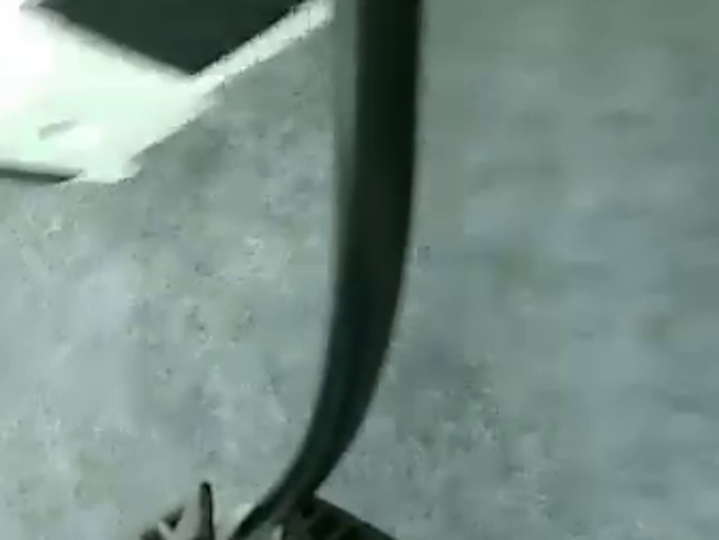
The depth of the spot at pixel (x=375, y=485) is 219 millimeters.
The distance from the camera to the spot at pixel (x=195, y=316) is 250 millimeters.
The actual distance between the spot at pixel (x=259, y=271) and the spot at pixel (x=677, y=238) is close to 100 millimeters.
